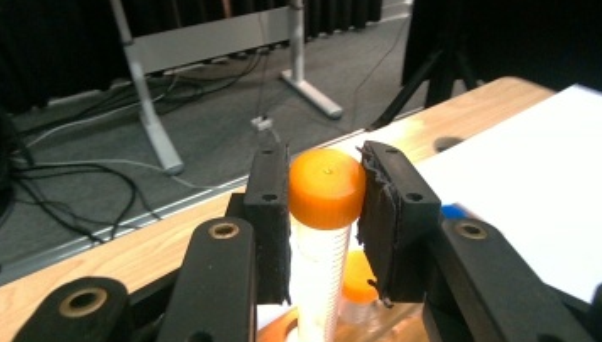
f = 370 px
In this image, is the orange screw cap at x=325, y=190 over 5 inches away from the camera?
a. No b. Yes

a.

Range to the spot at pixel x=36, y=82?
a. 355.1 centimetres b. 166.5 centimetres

b.

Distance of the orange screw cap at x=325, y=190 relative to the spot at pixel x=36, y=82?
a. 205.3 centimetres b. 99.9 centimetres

a.

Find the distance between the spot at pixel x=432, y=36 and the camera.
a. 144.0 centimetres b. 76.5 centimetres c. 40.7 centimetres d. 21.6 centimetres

a.

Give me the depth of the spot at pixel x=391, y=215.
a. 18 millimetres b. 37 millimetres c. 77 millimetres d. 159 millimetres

c.

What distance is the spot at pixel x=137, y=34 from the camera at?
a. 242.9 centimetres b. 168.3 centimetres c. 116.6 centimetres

b.

